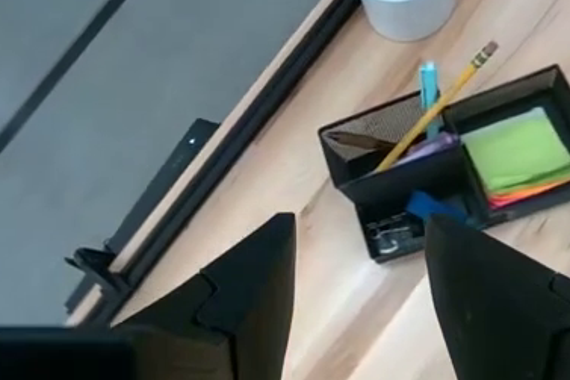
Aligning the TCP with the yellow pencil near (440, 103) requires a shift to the right.
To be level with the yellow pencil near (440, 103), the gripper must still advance 27 cm.
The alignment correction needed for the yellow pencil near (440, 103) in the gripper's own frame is 8 cm to the right and 4 cm down.
